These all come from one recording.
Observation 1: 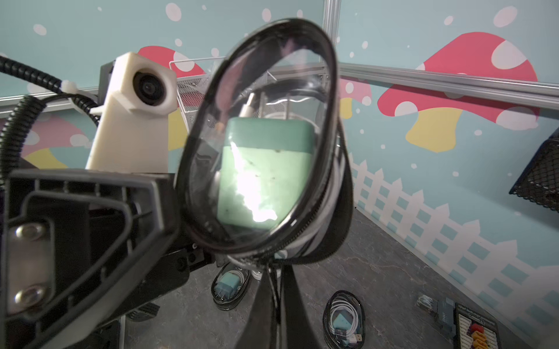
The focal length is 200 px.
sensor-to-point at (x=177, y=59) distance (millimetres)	466
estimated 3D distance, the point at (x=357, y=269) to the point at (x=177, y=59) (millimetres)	674
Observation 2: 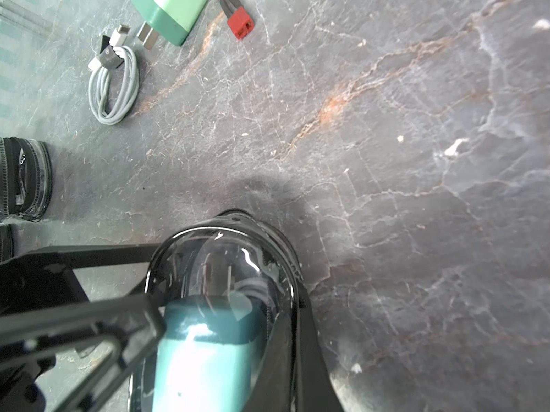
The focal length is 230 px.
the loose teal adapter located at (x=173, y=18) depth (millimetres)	162
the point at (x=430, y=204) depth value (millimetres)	89
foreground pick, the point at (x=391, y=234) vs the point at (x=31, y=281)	point at (x=391, y=234)
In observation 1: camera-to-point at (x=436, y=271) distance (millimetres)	533
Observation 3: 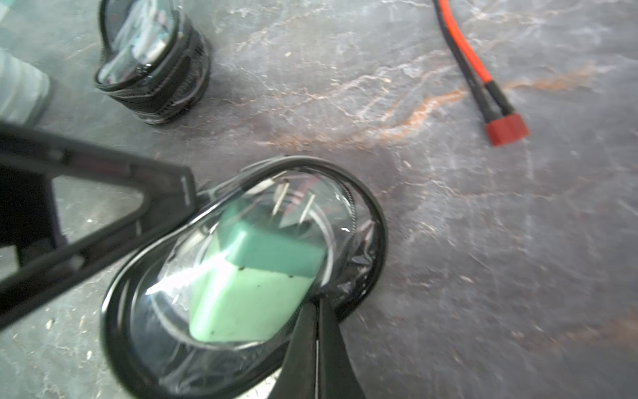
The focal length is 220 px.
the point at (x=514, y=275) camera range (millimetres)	95
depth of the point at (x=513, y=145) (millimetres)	107
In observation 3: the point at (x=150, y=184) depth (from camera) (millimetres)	70
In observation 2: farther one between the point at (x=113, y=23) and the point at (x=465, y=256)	point at (x=113, y=23)
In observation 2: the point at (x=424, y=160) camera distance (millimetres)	91
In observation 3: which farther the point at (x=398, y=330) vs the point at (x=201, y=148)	point at (x=201, y=148)
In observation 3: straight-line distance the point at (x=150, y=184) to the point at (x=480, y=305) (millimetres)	134
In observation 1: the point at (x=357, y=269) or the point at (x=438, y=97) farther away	point at (x=357, y=269)
